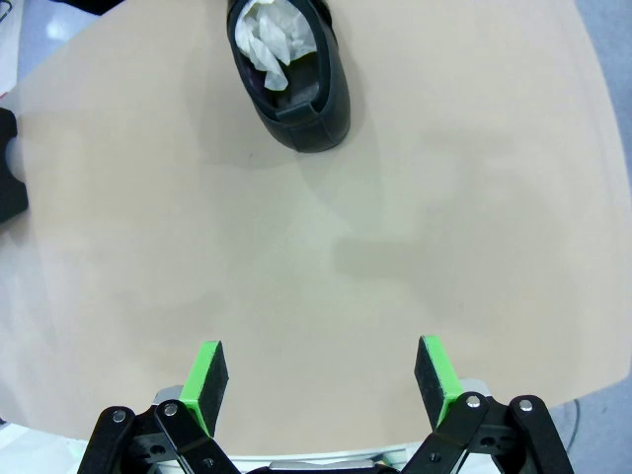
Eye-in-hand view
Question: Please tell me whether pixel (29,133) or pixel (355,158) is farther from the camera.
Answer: pixel (29,133)

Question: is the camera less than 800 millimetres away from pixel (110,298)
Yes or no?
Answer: yes

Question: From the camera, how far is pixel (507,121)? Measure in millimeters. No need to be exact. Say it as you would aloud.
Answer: two hundred eighty-four millimetres

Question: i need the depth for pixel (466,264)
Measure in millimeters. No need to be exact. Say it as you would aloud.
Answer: three hundred eleven millimetres

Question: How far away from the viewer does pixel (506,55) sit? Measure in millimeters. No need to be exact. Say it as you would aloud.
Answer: two hundred seventy-two millimetres

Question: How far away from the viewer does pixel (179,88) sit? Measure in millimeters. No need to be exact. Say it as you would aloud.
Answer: three hundred thirty-three millimetres

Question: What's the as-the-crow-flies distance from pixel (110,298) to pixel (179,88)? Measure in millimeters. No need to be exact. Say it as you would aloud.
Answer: two hundred sixty-two millimetres

